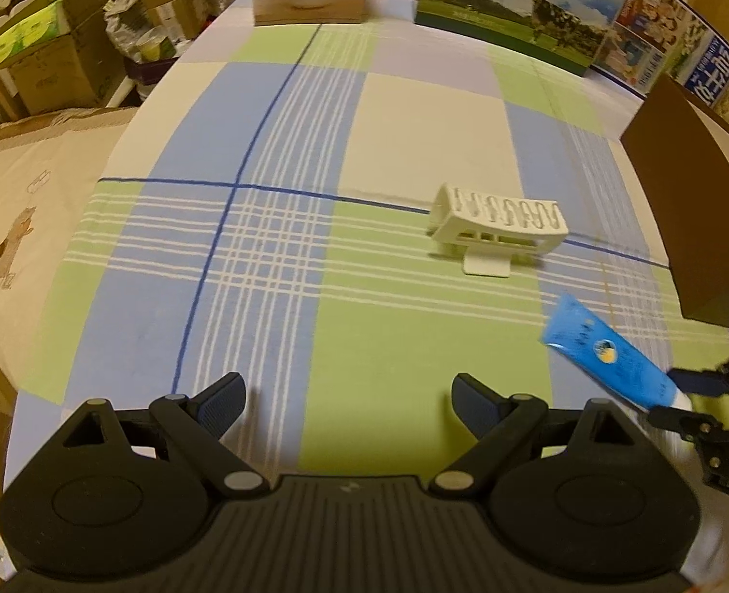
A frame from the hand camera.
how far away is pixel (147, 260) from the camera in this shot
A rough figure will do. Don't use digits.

Eight inches

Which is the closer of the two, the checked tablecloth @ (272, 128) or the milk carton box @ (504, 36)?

The checked tablecloth

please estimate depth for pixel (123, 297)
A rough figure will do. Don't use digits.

Seven inches

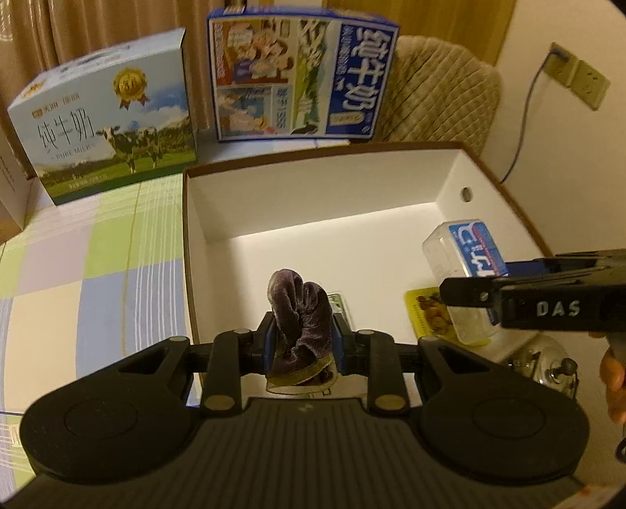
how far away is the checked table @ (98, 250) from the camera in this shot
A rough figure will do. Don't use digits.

Thirteen inches

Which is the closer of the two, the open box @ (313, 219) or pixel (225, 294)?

Pixel (225, 294)

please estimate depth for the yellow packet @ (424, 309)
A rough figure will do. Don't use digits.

Twelve inches

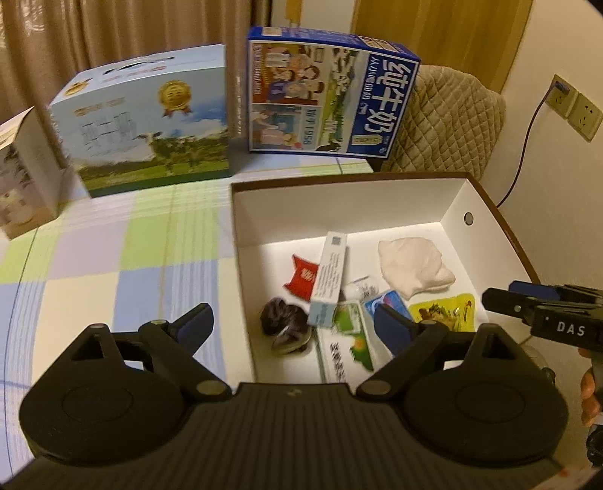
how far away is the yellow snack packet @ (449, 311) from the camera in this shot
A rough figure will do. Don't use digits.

Thirteen inches

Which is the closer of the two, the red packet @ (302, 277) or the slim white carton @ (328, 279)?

The slim white carton

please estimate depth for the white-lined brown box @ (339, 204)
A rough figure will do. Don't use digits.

Fourteen inches

